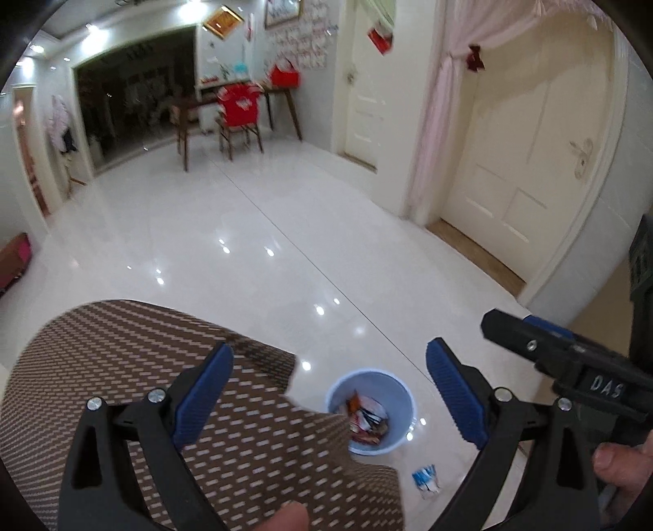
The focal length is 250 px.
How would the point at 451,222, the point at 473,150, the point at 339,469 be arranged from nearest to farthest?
the point at 339,469 < the point at 473,150 < the point at 451,222

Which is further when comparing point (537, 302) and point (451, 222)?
point (451, 222)

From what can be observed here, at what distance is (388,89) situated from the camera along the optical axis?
124.4cm

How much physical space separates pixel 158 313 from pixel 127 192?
2.83 metres

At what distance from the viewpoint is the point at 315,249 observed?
1433 mm

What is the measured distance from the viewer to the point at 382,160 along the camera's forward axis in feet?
5.25

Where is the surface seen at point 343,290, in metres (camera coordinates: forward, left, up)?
(1.234, -0.070, -0.082)

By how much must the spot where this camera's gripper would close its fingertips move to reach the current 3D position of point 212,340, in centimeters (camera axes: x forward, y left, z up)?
(8.2, 10.9, -2.8)

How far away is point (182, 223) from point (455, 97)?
1.95m

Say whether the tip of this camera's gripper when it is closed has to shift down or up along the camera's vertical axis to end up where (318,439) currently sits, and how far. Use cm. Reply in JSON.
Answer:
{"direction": "down", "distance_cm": 9.5}

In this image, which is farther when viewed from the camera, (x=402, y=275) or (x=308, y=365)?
(x=402, y=275)

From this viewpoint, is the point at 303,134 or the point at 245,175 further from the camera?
the point at 303,134

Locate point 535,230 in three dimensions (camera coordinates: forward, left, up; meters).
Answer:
(1.170, -1.299, 0.272)

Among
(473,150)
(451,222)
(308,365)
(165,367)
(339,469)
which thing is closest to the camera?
(339,469)

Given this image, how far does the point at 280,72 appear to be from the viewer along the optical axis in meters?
2.24

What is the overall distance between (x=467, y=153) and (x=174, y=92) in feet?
16.62

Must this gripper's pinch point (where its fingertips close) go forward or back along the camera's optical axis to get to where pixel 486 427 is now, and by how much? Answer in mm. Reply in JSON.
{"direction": "back", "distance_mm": 71}

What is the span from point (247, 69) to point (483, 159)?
155.22 inches

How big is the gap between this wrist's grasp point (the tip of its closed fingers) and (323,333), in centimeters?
95.5

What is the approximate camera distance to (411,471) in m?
0.65

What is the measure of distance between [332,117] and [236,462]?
2.81 m

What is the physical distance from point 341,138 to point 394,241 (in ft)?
5.29

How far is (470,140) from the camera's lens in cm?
128.5

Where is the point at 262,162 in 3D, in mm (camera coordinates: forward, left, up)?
(2360, 691, 1146)

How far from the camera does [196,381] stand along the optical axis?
0.267ft

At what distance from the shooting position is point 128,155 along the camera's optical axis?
2871 millimetres

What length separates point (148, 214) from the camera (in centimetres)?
165.8
